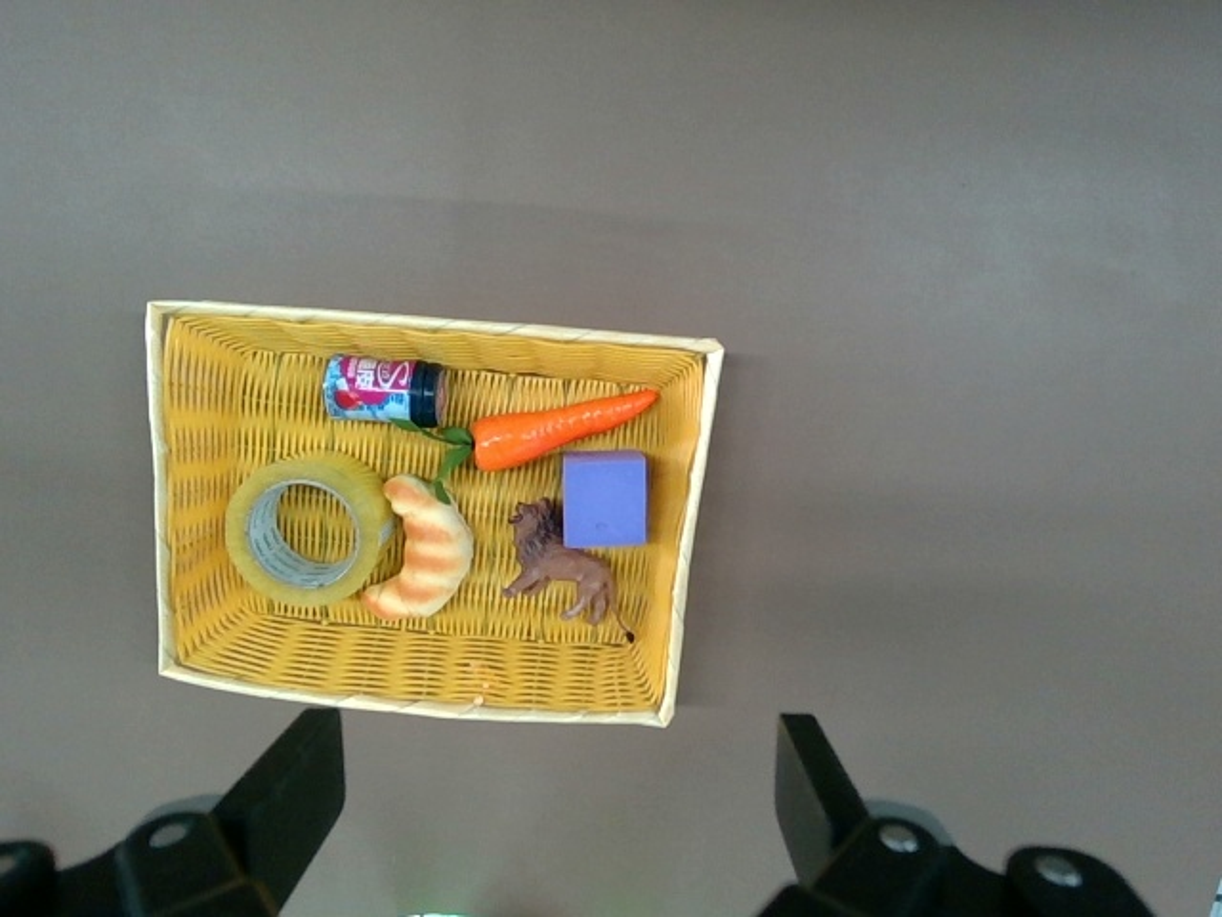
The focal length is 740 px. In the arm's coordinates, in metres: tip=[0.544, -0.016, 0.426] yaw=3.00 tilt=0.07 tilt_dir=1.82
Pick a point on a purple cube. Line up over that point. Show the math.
Purple cube: pixel (604, 482)
Going straight down, the gripper lands at: (582, 443)
Offset right in the image ≈ 0.016 m
Offset up in the image ≈ -0.021 m
Image right, in the arm's axes = (cos(yaw), sin(yaw)) = (cos(3.00), sin(3.00)) = (-0.990, 0.141)
Image up, in the arm's axes = (-sin(yaw), cos(yaw)) = (-0.141, -0.990)
Move = offset right · image right + offset up · image up = 0.016 · (-0.990, 0.141) + (-0.021) · (-0.141, -0.990) = (-0.013, 0.023) m
Goal = tip + move = (0.544, -0.016) + (-0.013, 0.023) = (0.531, 0.007) m
Length of the move = √((-0.013)² + 0.023²) = 0.026 m
Already lined up (within 0.02 m)? 0.026 ≥ 0.02, so no
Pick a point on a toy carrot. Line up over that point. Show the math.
Toy carrot: pixel (503, 440)
Going straight down, the gripper lands at: (582, 443)
Offset right in the image ≈ -0.058 m
Offset up in the image ≈ 0.007 m
Image right, in the arm's axes = (cos(yaw), sin(yaw)) = (cos(3.00), sin(3.00)) = (-0.990, 0.141)
Image up, in the arm's axes = (-sin(yaw), cos(yaw)) = (-0.141, -0.990)
Move = offset right · image right + offset up · image up = -0.058 · (-0.990, 0.141) + 0.007 · (-0.141, -0.990) = (0.056, -0.015) m
Goal = tip + move = (0.544, -0.016) + (0.056, -0.015) = (0.600, -0.031) m
Length of the move = √(0.056² + (-0.015)²) = 0.058 m
Already lined up (within 0.02 m)? 0.058 ≥ 0.02, so no
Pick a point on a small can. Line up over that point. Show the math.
Small can: pixel (363, 386)
Going straight down, the gripper lands at: (582, 443)
Offset right in the image ≈ -0.152 m
Offset up in the image ≈ 0.049 m
Image right, in the arm's axes = (cos(yaw), sin(yaw)) = (cos(3.00), sin(3.00)) = (-0.990, 0.141)
Image up, in the arm's axes = (-sin(yaw), cos(yaw)) = (-0.141, -0.990)
Move = offset right · image right + offset up · image up = -0.152 · (-0.990, 0.141) + 0.049 · (-0.141, -0.990) = (0.144, -0.070) m
Goal = tip + move = (0.544, -0.016) + (0.144, -0.070) = (0.688, -0.086) m
Length of the move = √(0.144² + (-0.070)²) = 0.160 m
Already lined up (within 0.02 m)? 0.160 ≥ 0.02, so no
